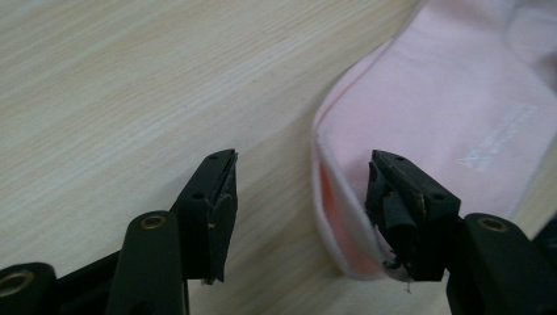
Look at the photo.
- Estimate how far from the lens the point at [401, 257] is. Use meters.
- 0.077 m
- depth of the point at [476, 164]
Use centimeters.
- 10.6 cm
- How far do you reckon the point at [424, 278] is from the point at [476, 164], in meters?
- 0.057 m
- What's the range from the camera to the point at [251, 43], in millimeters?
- 143 mm
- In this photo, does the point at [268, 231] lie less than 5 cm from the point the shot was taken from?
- no
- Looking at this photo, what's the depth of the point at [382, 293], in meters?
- 0.114 m
